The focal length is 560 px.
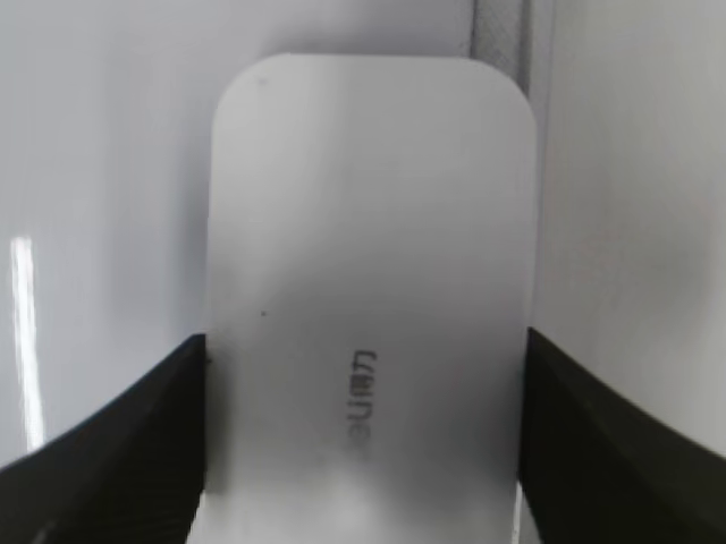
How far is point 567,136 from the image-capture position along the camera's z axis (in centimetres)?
13.8

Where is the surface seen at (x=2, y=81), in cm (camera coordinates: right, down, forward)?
(-9.0, -4.2, 14.0)

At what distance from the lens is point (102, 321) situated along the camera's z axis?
14.5 cm

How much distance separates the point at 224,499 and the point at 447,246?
0.063m

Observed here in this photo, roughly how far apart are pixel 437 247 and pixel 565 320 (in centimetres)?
5.8

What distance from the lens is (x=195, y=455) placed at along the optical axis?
0.103 metres

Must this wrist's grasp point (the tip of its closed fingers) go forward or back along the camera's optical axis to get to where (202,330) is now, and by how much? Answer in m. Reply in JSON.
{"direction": "forward", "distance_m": 0.023}

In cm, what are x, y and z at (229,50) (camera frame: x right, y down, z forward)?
(-3.3, -4.9, 13.6)

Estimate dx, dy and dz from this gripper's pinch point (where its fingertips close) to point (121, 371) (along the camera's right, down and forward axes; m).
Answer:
(-0.062, 0.006, 0.025)

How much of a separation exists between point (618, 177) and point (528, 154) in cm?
4.8

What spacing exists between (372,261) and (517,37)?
0.072 m

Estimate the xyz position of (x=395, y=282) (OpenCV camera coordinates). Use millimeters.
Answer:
(5, 6, 103)

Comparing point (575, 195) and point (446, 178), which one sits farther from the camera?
point (575, 195)

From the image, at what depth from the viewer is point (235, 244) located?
10.4 cm

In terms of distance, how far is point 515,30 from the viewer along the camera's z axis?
0.442 ft

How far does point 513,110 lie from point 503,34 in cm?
4.1

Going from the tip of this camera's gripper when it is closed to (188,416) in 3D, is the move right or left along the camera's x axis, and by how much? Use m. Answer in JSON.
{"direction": "left", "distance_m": 0.030}

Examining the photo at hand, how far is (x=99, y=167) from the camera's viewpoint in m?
0.141

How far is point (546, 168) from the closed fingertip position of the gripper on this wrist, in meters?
0.068

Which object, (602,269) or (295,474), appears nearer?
(295,474)

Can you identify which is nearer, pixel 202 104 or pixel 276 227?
pixel 276 227

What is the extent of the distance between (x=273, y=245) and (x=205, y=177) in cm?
4.6

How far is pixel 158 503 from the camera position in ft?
0.281

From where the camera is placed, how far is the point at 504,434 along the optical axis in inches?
4.14

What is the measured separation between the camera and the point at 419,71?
0.103 meters
